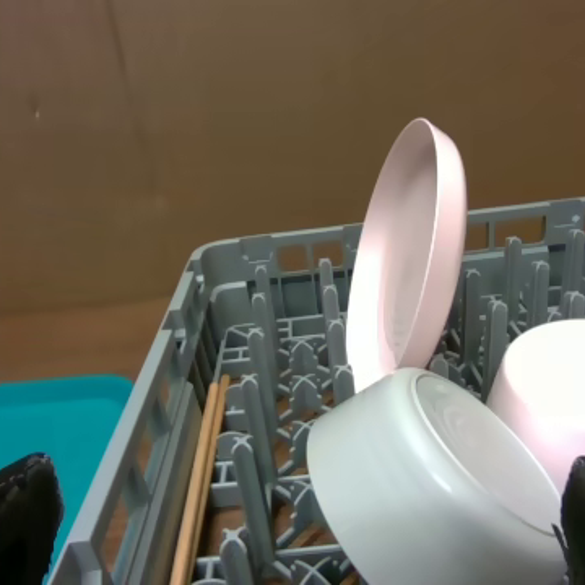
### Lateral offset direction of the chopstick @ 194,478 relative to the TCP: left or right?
left

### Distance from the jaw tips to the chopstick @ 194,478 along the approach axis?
17.0cm

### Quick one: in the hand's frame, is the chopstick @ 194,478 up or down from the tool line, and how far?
16.4cm down

